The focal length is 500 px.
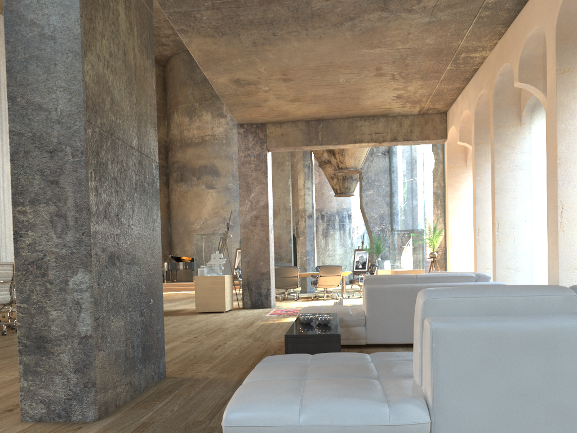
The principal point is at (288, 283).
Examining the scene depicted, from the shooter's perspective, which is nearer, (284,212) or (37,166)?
(37,166)

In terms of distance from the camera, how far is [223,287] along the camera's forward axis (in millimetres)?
9505

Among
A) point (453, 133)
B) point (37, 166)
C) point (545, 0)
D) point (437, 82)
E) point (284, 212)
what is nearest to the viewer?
point (37, 166)

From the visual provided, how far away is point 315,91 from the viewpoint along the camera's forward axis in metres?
8.53

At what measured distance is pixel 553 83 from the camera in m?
5.20

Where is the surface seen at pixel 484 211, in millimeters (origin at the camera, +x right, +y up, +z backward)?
(3202, 1183, -8099)

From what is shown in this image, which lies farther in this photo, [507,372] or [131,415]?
[131,415]

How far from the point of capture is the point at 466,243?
10.0 meters

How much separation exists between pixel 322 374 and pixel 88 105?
1939 mm

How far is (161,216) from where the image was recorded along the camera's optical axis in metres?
25.6

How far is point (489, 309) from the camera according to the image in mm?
1691

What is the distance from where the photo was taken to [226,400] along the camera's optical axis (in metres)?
3.07

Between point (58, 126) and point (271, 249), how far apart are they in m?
7.94

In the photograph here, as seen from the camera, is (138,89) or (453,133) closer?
(138,89)

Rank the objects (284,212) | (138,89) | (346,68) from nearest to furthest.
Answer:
(138,89) < (346,68) < (284,212)

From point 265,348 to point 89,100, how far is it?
3.00 meters

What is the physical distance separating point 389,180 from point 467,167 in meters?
6.52

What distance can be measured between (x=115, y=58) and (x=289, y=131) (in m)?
7.44

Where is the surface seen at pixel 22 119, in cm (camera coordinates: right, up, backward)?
(-145, 89, -269)

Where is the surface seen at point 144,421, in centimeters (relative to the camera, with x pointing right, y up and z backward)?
(-78, -75, -268)

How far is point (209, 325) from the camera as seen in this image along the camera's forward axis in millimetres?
7380

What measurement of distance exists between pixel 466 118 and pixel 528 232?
282cm

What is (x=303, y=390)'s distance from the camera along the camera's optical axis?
1.79 m
